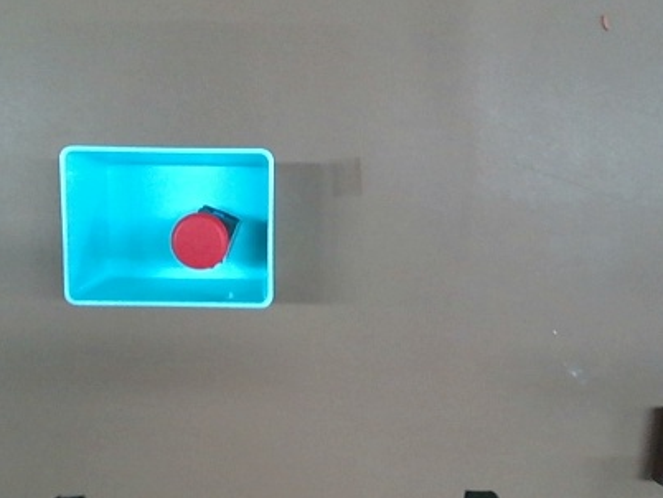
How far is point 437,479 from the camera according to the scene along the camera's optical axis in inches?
20.70

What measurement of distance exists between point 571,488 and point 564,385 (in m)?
0.091

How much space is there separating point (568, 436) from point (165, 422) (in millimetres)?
331

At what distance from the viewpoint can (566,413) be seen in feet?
1.717

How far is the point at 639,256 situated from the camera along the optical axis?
20.14 inches

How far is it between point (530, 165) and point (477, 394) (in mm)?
188

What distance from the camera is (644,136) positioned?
0.502 meters

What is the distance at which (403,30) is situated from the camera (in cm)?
48.9

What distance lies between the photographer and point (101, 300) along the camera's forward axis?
0.435 meters

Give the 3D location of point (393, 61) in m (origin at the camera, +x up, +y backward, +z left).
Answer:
(0.142, -0.491, -0.047)

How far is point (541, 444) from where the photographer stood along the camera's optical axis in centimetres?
52.5

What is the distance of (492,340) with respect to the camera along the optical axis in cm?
51.5

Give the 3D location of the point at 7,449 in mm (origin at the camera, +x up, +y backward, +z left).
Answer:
(-165, -513, 267)

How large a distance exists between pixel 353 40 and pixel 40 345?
1.131ft

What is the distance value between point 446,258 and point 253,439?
8.46 inches

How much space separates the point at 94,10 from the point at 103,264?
19.2cm

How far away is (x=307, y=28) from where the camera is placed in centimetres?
48.7

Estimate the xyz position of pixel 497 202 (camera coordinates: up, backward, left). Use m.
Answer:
(0.037, -0.504, -0.130)
